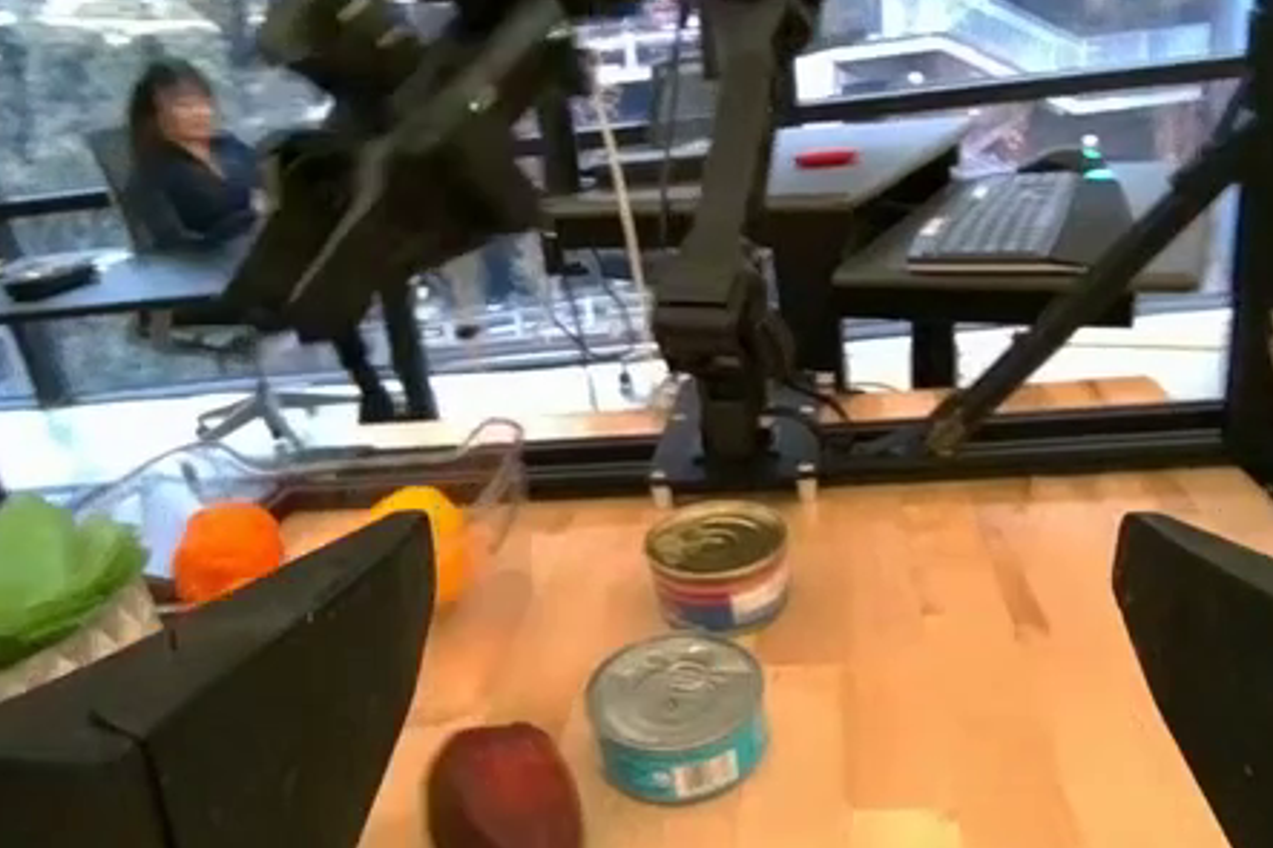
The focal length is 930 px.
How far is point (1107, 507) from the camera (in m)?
0.684
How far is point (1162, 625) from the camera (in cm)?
9.7
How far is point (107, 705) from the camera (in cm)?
6.3
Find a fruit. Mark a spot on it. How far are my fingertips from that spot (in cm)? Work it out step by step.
Where the fingertips would meet: at (764, 555), depth ≈ 11.0 cm
Fruit: at (507, 829), depth ≈ 38.9 cm
Ahead = object depth - fingertip depth = 38.9 - 11.0 = 27.9 cm
Right of the fingertips ≈ -8.2 cm
Down from the fingertips ≈ 16.4 cm
Distance = √(ahead² + right² + down²) = √(27.9² + (-8.2)² + 16.4²) = 33.4 cm
